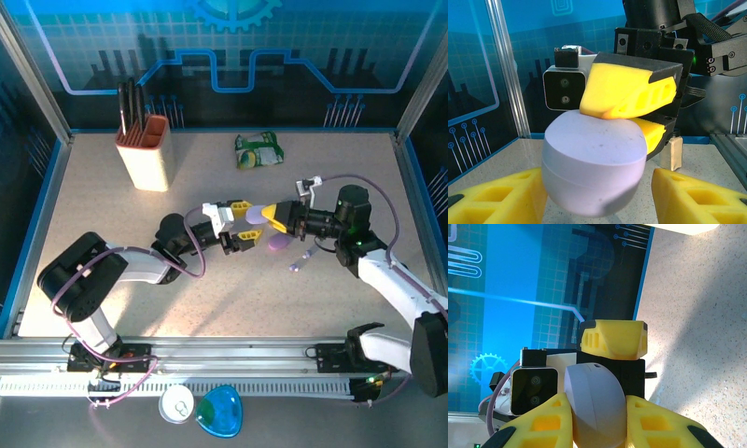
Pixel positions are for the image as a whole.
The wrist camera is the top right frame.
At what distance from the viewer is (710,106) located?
579mm

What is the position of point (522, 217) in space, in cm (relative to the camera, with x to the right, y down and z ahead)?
(-2.7, 3.8, 6.4)

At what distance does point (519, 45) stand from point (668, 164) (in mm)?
659

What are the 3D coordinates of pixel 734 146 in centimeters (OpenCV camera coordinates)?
(39.2, 10.0, 51.4)

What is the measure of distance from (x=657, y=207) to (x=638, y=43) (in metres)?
0.111

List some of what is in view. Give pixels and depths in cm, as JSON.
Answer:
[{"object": "case", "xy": [593, 168], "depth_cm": 5.8}]

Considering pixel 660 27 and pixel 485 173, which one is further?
pixel 485 173

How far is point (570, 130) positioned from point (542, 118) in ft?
2.413

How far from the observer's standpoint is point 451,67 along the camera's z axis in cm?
53.4

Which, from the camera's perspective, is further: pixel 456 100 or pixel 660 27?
pixel 456 100

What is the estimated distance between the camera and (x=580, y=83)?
0.176 meters

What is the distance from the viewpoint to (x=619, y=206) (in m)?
0.067

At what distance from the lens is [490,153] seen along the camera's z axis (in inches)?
25.70

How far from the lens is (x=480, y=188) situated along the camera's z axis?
67mm

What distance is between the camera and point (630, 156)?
64 millimetres

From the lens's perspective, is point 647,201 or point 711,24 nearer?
point 711,24

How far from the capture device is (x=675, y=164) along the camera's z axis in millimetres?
436

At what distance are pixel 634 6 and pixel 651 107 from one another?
0.139 metres
